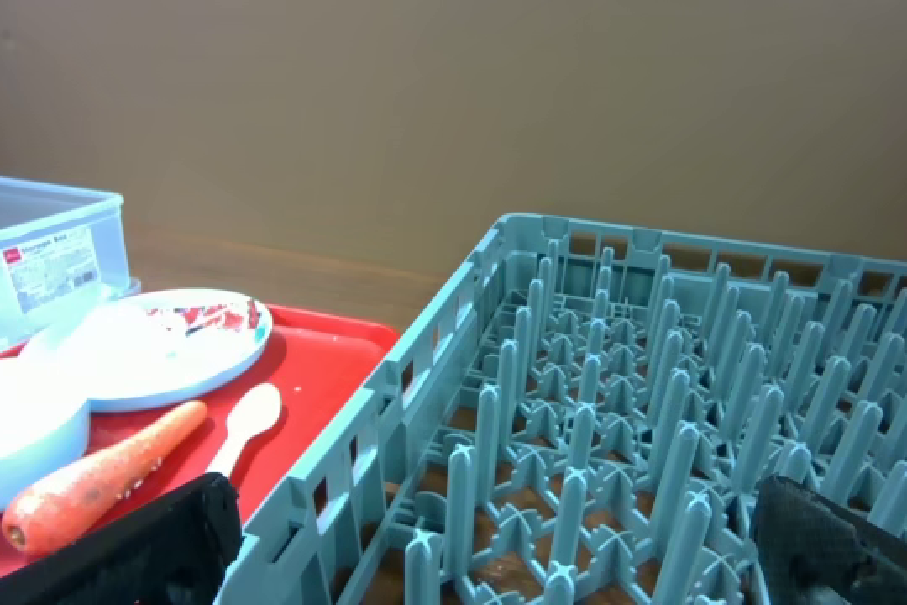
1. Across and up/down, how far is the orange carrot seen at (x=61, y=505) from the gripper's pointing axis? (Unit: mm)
To line the gripper up with the orange carrot seen at (x=61, y=505) in its own frame, it should move 226 mm to the left and 141 mm down.
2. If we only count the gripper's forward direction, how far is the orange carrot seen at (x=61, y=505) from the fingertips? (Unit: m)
Close to 0.137 m.
